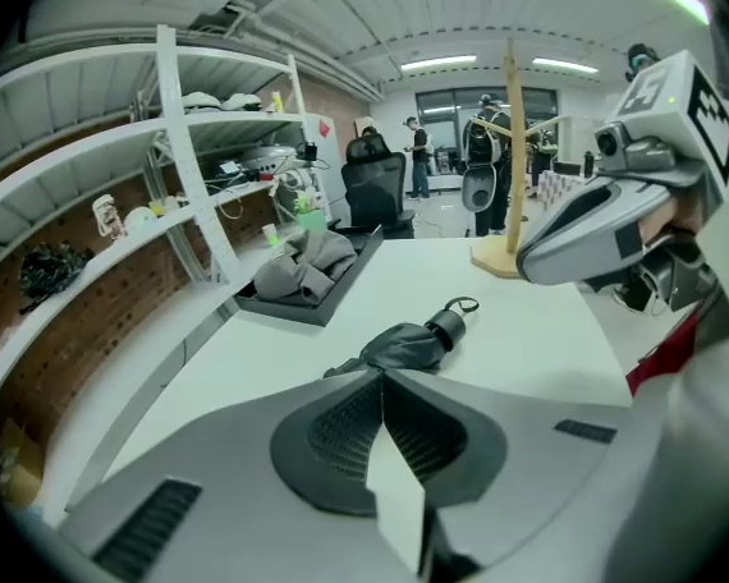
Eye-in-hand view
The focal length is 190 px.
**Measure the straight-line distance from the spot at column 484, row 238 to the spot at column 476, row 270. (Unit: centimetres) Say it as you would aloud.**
twelve centimetres

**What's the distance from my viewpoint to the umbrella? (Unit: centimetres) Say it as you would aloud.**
seventeen centimetres

